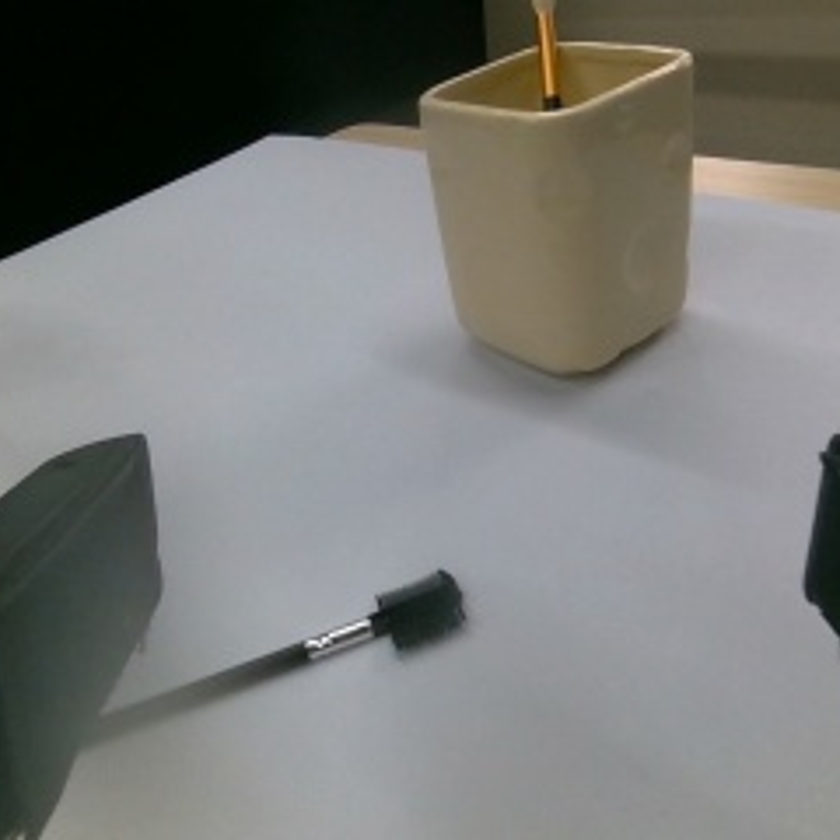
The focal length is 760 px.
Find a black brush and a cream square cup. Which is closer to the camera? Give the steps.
Black brush: pixel (418, 614), depth ~ 23.1 cm
Cream square cup: pixel (558, 183), depth ~ 25.7 cm
Depths: 23.1 < 25.7
Closer to the camera: black brush
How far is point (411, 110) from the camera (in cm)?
126.5
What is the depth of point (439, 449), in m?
0.295
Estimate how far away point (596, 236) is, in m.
0.272
